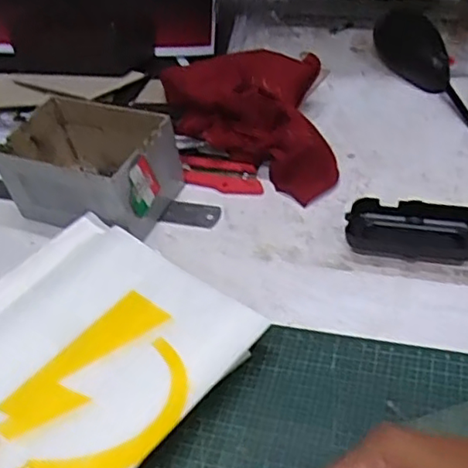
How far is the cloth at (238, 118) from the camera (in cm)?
63.5
